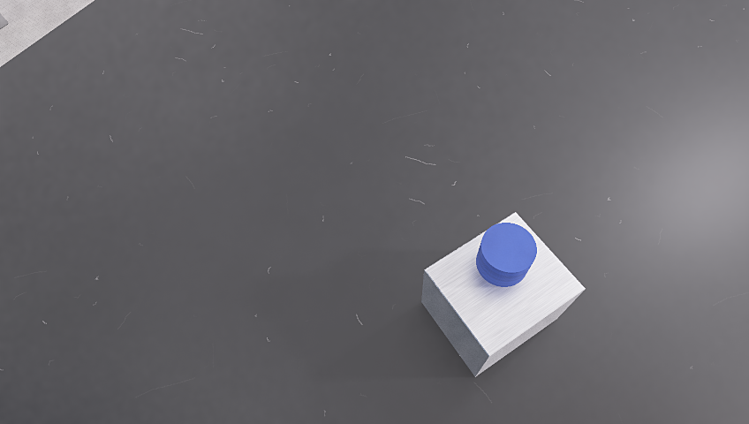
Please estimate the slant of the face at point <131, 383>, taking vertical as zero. 90°
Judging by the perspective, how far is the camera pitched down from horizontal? 61°
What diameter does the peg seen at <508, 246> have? 3.2cm
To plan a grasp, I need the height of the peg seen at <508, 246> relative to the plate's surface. 2.4cm
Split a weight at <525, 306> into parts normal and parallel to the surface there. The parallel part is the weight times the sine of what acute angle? 0°
